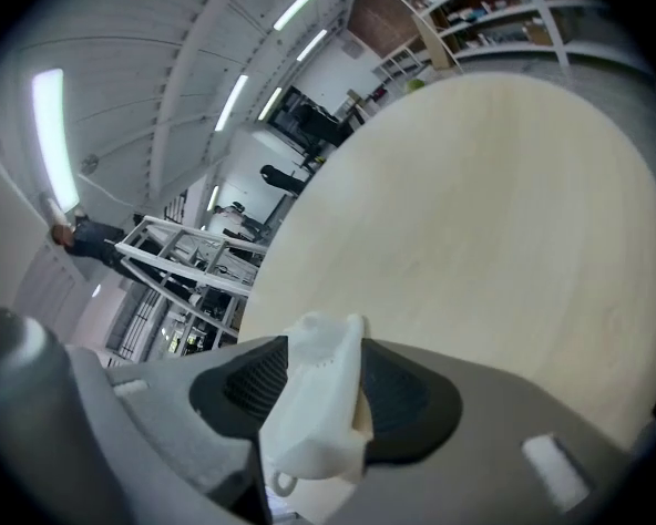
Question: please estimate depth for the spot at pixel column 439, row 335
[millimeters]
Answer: 101

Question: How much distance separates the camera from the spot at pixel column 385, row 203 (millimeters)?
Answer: 224

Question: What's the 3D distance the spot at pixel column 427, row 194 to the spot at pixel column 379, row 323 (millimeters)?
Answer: 148

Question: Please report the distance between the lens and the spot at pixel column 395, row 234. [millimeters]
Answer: 183

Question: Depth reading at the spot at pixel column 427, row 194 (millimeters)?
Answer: 165

